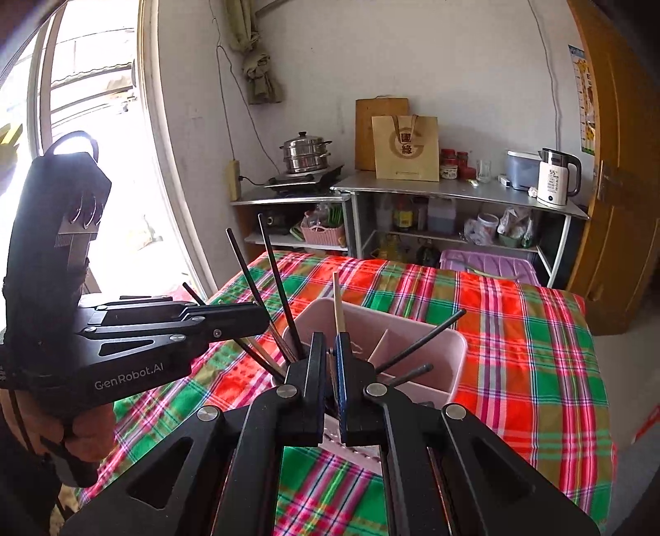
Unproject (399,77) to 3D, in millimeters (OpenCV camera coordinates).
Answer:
(395, -1100, 1042)

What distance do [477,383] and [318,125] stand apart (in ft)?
5.213

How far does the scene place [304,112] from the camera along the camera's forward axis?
1372 millimetres

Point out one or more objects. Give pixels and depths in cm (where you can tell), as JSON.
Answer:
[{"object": "pale wooden chopstick", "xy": [338, 305]}, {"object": "plaid-covered table", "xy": [515, 330], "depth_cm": 32.8}, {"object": "pink divided box", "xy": [412, 330], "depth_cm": 20.9}, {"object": "window", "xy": [95, 123]}]

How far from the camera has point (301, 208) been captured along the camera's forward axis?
4.593 ft

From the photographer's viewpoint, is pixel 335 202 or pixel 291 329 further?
pixel 335 202

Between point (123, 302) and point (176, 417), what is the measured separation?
253 mm

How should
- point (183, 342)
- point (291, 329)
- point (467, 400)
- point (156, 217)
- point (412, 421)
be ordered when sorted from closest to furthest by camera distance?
point (412, 421) → point (183, 342) → point (291, 329) → point (467, 400) → point (156, 217)

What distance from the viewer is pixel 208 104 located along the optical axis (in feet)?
3.404

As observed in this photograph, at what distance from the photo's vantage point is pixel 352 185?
1.105 meters

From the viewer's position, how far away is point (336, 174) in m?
1.360

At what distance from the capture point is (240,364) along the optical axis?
1.175 feet

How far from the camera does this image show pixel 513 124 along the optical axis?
89.8cm

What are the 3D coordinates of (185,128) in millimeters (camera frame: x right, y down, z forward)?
(-733, -761, 986)

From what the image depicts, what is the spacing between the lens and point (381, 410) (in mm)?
73

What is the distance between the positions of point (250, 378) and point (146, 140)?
1.358 metres

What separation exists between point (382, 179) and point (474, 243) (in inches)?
23.81

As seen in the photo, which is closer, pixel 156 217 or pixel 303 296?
pixel 303 296
